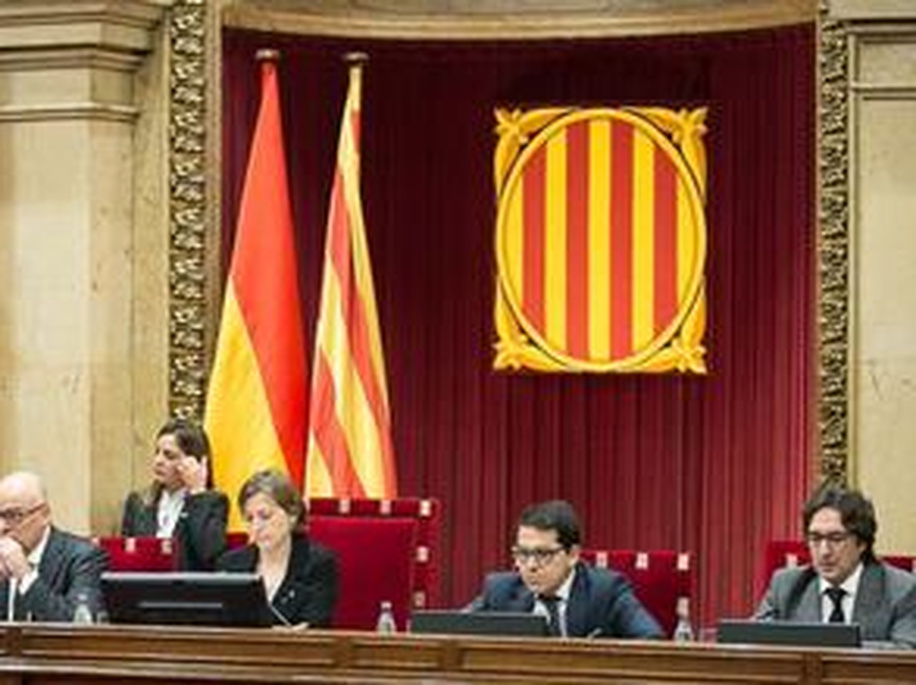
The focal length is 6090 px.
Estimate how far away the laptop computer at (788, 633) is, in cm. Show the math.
Edge pixels: (714, 632), (860, 637)
Physical size ≈ 30.6 cm
Apparent size = √((860 - 714)² + (637 - 632)²) = 146 px
Distance = focal length · physical size / apparent size = 6090 · 30.6 / 146 = 1276.4 cm
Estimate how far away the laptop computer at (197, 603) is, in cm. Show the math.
Edge pixels: (101, 598), (265, 601)
Physical size ≈ 37.0 cm
Apparent size = √((265 - 101)² + (601 - 598)²) = 164 px
Distance = focal length · physical size / apparent size = 6090 · 37.0 / 164 = 1374.0 cm
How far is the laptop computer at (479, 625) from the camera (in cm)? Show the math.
Edge pixels: (409, 622), (547, 625)
Physical size ≈ 30.3 cm
Apparent size = √((547 - 409)² + (625 - 622)²) = 138 px
Distance = focal length · physical size / apparent size = 6090 · 30.3 / 138 = 1337.2 cm
